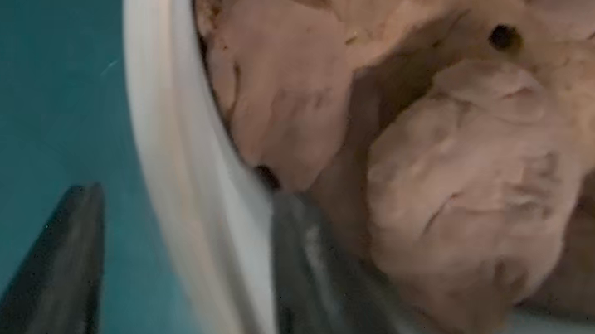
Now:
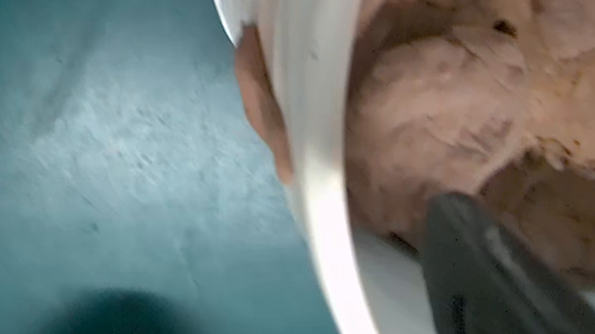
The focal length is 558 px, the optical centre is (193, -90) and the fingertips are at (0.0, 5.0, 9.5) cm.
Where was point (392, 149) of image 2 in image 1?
[432, 250]
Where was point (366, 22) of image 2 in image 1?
[341, 112]
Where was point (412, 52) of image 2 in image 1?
[397, 133]
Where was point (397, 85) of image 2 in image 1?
[396, 182]
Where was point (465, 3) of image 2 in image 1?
[445, 32]
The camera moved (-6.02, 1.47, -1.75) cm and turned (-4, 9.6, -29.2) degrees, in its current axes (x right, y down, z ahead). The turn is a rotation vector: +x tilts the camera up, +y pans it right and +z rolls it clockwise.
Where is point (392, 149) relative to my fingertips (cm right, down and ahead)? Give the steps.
In image 1: (432, 250)
Lens distortion: small
With the camera's turn undone = (432, 250) rotated by (4, -9.6, 29.2) degrees = (155, 236)
Disparity in x = 155 - 392 = -237 px
Pixels from centre = 155 - 193 = -38 px
Depth = (focal length · move right - pixels from centre · move ahead) / disparity = (558 · (-6.02) - (-38) · (-1.75)) / (-237) = (-3359.16 - 66.5) / (-237) = -3425.66 / (-237) = 14.5 cm
Right of the camera ≈ 5.2 cm
Down from the camera ≈ 5.8 cm
From the fingertips = (right, down, depth) - fingertips = (5.2, 5.8, 14.5) - (0.0, 5.0, 9.5) = (5.2, 0.8, 5.0) cm
If I closed now, would that point be between the fingertips? no
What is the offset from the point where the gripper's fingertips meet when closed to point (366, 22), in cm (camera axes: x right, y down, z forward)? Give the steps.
In image 1: (341, 112)
Lens distortion: small
With the camera's turn undone = (341, 112) rotated by (4, -9.6, 29.2) degrees = (144, 89)
Disparity in x = 144 - 366 = -222 px
Pixels from centre = 144 - 193 = -49 px
Depth = (focal length · move right - pixels from centre · move ahead) / disparity = (558 · (-6.02) - (-49) · (-1.75)) / (-222) = (-3359.16 - 85.75) / (-222) = -3444.91 / (-222) = 15.5 cm
Right of the camera ≈ 4.8 cm
Down from the camera ≈ 2.9 cm
From the fingertips = (right, down, depth) - fingertips = (4.8, 2.9, 15.5) - (0.0, 5.0, 9.5) = (4.8, -2.1, 6.0) cm
If I closed now, would that point be between the fingertips? no
